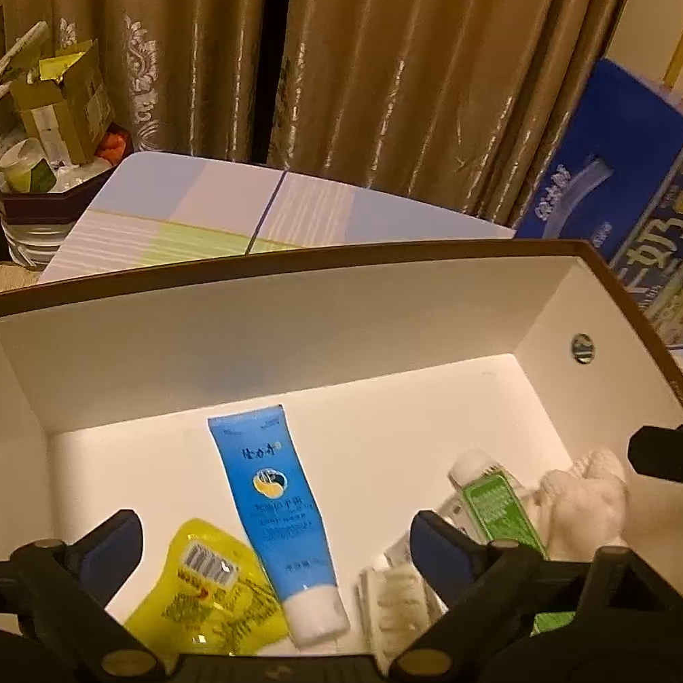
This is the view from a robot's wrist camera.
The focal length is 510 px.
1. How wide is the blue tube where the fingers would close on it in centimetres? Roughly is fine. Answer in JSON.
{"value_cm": 4}
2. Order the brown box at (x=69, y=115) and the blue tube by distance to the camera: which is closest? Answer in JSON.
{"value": "blue tube"}
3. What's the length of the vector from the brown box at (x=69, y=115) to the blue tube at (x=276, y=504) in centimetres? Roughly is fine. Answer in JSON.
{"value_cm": 79}
